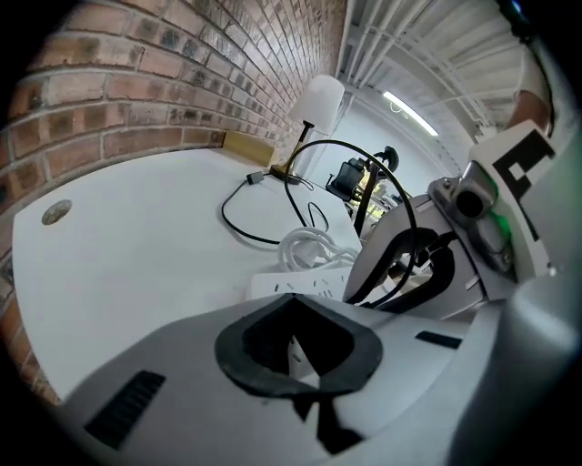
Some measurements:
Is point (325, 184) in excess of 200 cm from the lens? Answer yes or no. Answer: yes
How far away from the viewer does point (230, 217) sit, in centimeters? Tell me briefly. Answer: Point (230, 217) has a depth from the camera of 20.5 cm.
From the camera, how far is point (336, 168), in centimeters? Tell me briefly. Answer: The depth of point (336, 168) is 316.6 cm.
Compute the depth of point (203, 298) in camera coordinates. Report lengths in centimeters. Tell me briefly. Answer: The estimated depth of point (203, 298) from the camera is 10.5 cm.
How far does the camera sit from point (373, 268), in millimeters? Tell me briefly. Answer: Relative to the camera, point (373, 268) sits at a depth of 95 mm.
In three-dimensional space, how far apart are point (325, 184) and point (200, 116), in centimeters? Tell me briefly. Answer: Point (200, 116) lies at a distance from point (325, 184) of about 336.5 cm.
